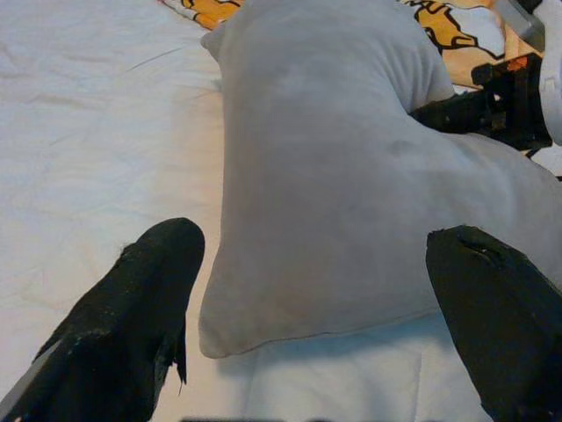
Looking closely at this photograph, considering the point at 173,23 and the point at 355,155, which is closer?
the point at 355,155

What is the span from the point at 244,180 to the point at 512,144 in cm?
18.3

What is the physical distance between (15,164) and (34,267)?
16.4 centimetres

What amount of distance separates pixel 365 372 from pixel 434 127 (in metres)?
0.193

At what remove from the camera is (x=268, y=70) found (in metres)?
0.274

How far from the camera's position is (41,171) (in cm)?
40.5

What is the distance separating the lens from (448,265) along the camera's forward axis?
0.092 meters

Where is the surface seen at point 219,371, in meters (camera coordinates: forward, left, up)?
(0.257, 0.045, -0.111)

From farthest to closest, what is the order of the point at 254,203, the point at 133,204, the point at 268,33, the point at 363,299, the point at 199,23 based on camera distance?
the point at 199,23 → the point at 133,204 → the point at 268,33 → the point at 254,203 → the point at 363,299

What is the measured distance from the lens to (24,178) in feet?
1.305

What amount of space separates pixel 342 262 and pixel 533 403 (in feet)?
0.435

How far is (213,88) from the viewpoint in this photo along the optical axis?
20.11 inches

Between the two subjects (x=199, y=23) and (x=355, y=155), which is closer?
(x=355, y=155)

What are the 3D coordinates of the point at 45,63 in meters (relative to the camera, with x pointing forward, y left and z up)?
(0.576, 0.377, 0.239)

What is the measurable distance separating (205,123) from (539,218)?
370 millimetres

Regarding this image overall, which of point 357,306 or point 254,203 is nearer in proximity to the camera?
point 357,306

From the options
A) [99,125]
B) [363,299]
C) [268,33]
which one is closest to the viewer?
[363,299]

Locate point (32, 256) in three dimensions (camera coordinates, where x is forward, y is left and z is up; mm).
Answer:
(328, 226, -38)

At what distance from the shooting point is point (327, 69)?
0.257 metres

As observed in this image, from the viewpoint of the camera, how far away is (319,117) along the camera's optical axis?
0.764ft

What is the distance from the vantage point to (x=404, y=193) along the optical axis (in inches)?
7.93

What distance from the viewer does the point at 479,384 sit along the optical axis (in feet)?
0.256

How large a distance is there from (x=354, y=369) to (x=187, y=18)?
0.670 m
